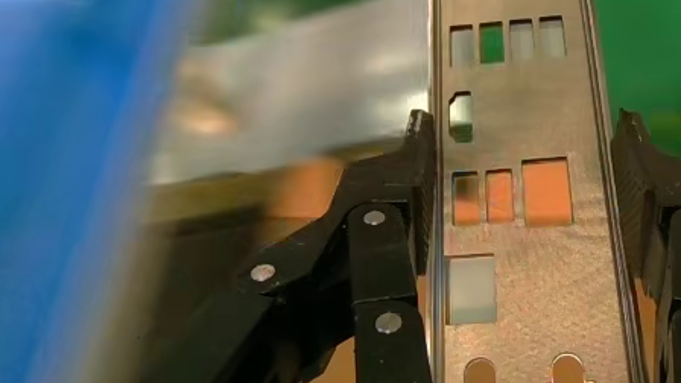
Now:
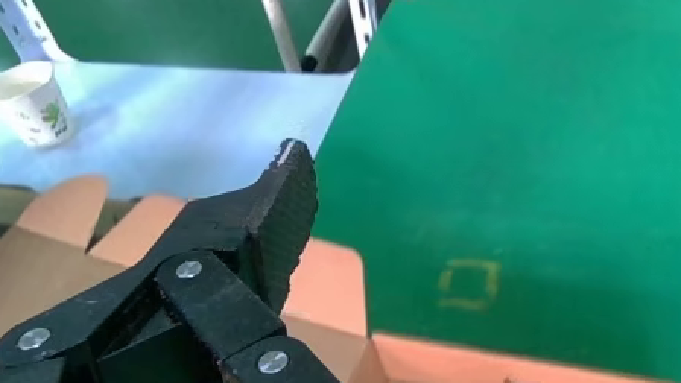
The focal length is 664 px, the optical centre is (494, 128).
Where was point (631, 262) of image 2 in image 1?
out of view
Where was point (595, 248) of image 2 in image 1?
out of view
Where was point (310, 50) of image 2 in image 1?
out of view
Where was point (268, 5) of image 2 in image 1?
out of view
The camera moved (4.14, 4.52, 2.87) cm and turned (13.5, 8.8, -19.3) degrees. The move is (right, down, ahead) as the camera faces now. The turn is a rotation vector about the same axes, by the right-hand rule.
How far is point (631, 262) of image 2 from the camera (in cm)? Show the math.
Same point in image 1: out of view, so can't triangulate
Estimated depth ≈ 48.1 cm
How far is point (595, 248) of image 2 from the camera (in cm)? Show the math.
Same point in image 1: out of view, so can't triangulate
Estimated depth ≈ 49.2 cm
